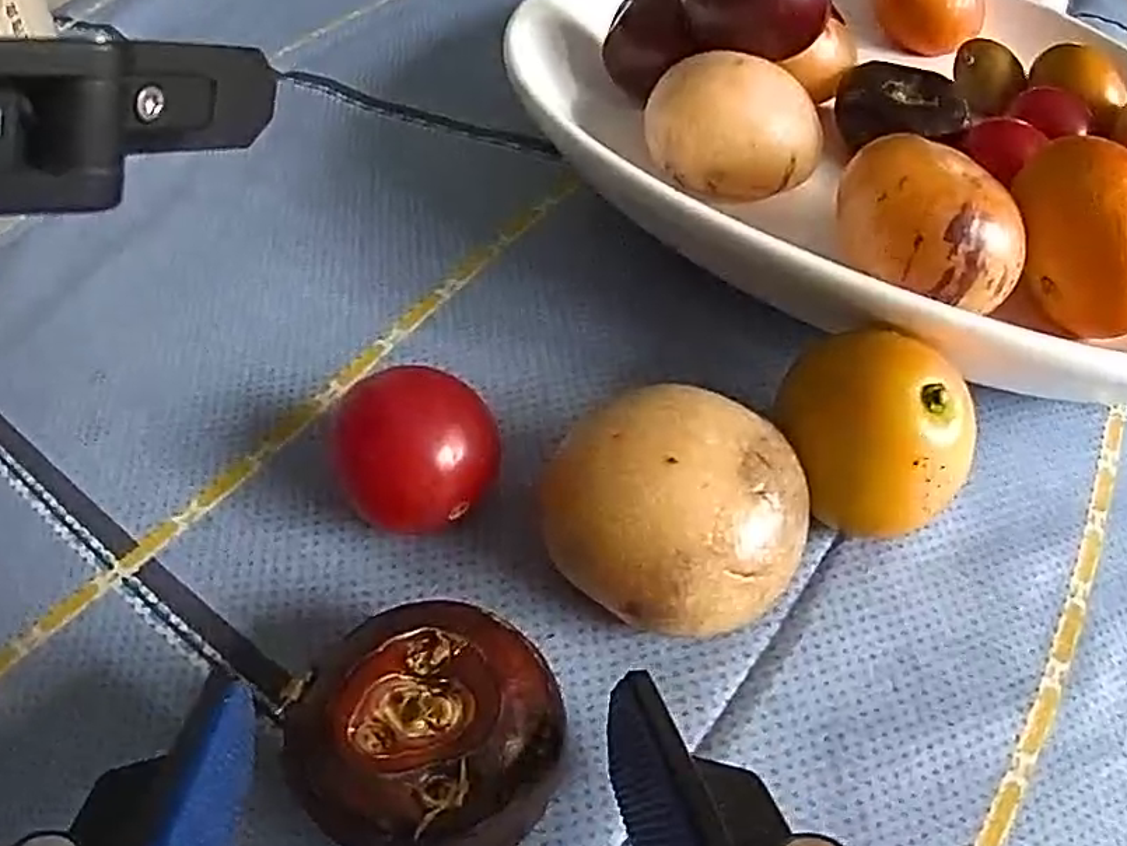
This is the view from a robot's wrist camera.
gripper aperture needed for the dark brown fruit at (424, 754)? Use a full sentence.
Answer: The true width of the dark brown fruit at (424, 754) is 3.8 centimetres.
Determine the physical width of the red tomato. Use a full sentence.
Answer: Edge to edge, the red tomato spans 2.9 centimetres.
will need to grip the tan fruit at (674, 507), how wide is it
Use a full sentence.
Answer: Width-wise, the tan fruit at (674, 507) comes in at 4.4 centimetres.
What's the camera depth reading for the dark brown fruit at (424, 754)? Use a full sentence.
Answer: The photo places the dark brown fruit at (424, 754) at a depth of 11.3 centimetres.
Straight-line distance, the yellow fruit at (875, 432) to the red tomato at (413, 447)? Use a full sentence.
Answer: The distance from the yellow fruit at (875, 432) to the red tomato is 7.7 centimetres.
